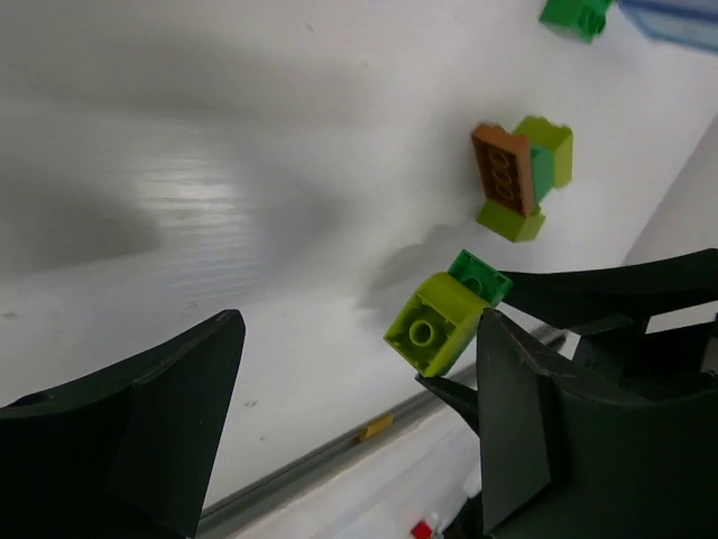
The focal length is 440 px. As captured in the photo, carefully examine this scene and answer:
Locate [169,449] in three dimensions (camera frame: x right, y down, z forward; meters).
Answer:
(-0.040, 0.038, 0.093)

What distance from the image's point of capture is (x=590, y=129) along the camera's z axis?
350 mm

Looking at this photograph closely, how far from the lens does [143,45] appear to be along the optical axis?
4.70 inches

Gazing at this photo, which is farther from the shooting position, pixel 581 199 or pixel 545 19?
pixel 581 199

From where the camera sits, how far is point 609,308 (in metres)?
0.215

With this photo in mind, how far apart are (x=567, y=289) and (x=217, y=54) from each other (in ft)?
0.607

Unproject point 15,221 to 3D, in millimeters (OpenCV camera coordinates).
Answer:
(-96, -14, 121)

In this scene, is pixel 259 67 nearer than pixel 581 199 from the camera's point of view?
Yes

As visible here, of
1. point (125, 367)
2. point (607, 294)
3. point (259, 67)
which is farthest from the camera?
point (607, 294)

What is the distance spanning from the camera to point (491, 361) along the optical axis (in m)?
0.122

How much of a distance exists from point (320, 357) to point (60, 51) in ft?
0.639

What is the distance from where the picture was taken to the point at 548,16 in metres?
0.226

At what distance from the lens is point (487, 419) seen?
118 mm

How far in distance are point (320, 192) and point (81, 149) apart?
93mm

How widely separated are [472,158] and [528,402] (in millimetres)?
198

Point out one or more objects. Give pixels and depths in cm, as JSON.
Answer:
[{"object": "light blue bin", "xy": [679, 20], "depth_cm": 26.5}]

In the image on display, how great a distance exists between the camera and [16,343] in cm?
13.9

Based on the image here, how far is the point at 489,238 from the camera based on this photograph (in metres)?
0.332
